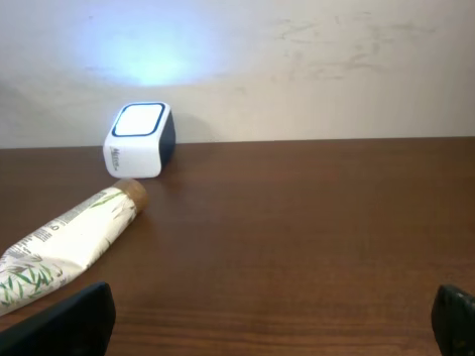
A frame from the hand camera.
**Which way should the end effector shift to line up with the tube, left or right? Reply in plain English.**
From the hand's current position, the tube is to the left.

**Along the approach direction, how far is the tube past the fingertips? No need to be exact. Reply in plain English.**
In the pointing direction, the distance still to close between the jaws and the tube is 18 cm.

